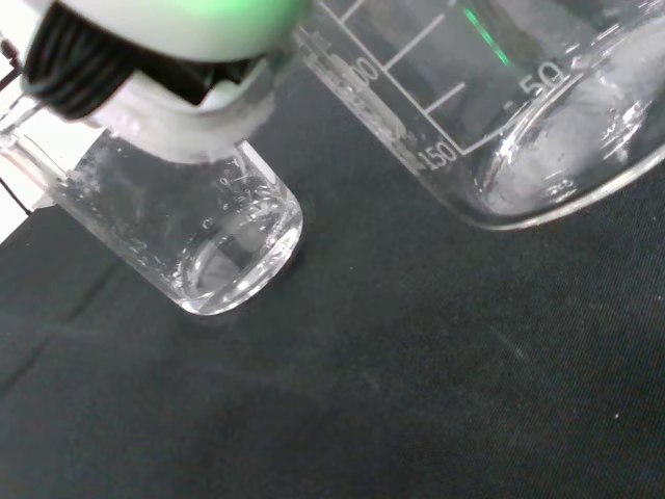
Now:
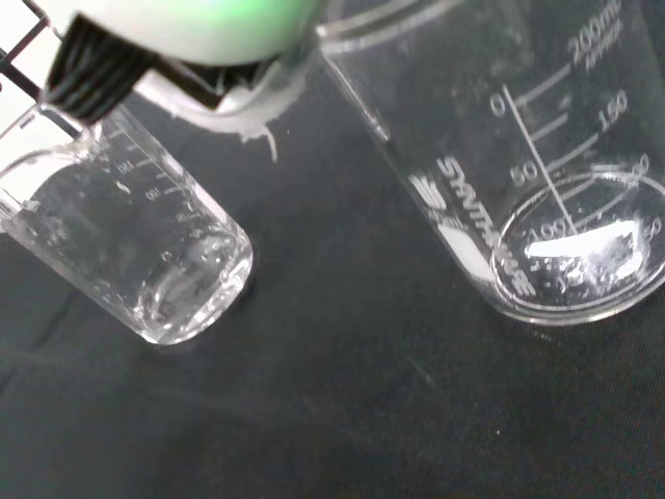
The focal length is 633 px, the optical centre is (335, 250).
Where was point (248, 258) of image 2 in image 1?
[298, 222]
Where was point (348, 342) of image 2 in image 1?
[416, 311]
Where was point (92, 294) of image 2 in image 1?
[129, 257]
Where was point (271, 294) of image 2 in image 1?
[324, 261]
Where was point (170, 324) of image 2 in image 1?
[211, 293]
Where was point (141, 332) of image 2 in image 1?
[180, 301]
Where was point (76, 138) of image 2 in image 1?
hidden
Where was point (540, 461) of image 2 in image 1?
out of view
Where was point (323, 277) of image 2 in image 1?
[384, 240]
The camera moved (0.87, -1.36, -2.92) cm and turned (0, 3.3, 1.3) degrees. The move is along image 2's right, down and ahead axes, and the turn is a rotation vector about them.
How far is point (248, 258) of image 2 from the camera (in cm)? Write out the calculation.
In image 1: (298, 222)
Lens distortion: small
Without the rotation = (298, 222) rotated by (0, -3.3, -1.3) degrees = (261, 223)
Disparity in y = 223 − 258 = -35 px
Pixels from centre = 223 − 250 = -27 px
Depth = (focal length × move down − pixels from centre × move ahead) / disparity = (633 × (-1.36) − (-27) × (-2.92)) / (-35) = (-860.88 − 78.84) / (-35) = -939.72 / (-35) = 26.8 cm
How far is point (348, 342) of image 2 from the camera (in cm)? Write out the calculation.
In image 1: (416, 311)
Lens distortion: small
Without the rotation = (416, 311) rotated by (0, -3.3, -1.3) degrees = (381, 309)
Disparity in x = 381 − 348 = 33 px
Pixels from centre = 381 − 335 = 46 px
Depth = (focal length × move right − pixels from centre × move ahead) / disparity = (633 × 0.87 − 46 × (-2.92)) / 33 = (550.71 − (-134.32)) / 33 = 685.03 / 33 = 20.8 cm
